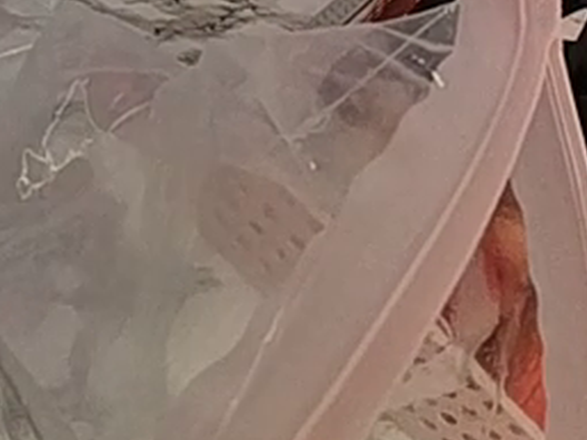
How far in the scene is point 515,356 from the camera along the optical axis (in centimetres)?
34.2

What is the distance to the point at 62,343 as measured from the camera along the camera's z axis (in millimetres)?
296

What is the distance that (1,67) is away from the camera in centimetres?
33.8

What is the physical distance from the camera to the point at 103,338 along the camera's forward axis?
303 mm

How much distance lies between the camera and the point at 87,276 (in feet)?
1.015

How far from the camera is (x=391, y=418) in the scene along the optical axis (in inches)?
14.11

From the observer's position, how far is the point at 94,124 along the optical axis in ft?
1.108

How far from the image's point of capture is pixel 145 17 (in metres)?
0.388

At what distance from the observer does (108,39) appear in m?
0.366
